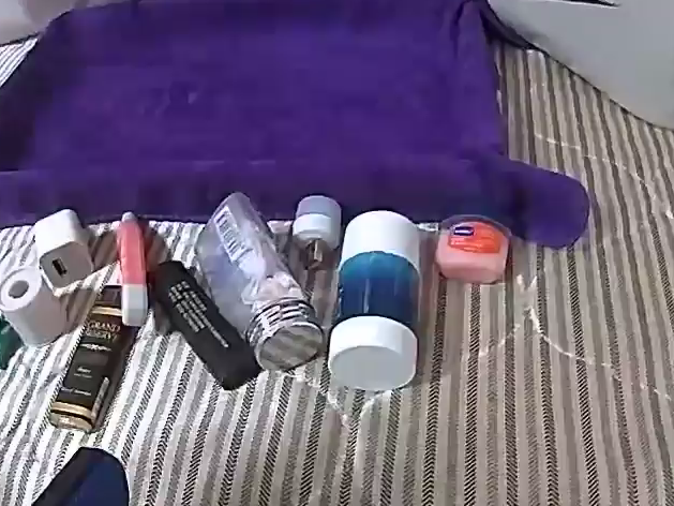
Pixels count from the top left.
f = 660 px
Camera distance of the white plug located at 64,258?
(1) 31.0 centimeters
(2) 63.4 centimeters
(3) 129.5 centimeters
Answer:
(1) 31.0 centimeters
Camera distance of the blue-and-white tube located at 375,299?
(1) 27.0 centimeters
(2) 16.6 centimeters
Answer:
(1) 27.0 centimeters
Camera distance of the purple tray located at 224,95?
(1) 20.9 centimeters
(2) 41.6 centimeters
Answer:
(2) 41.6 centimeters
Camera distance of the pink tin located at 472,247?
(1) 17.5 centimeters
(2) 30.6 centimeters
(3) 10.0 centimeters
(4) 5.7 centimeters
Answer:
(2) 30.6 centimeters
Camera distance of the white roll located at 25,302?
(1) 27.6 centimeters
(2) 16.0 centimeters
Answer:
(1) 27.6 centimeters
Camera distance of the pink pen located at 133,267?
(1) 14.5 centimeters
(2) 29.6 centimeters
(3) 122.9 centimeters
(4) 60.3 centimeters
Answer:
(2) 29.6 centimeters
